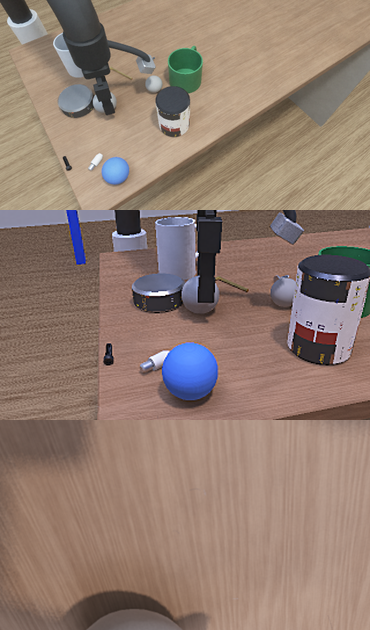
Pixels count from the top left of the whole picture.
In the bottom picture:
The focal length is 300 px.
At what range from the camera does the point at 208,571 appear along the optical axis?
136 mm

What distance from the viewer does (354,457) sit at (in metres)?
0.123

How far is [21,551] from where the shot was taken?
4.70 inches

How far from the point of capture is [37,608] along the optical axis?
0.133 meters

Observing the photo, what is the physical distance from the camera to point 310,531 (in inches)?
5.25
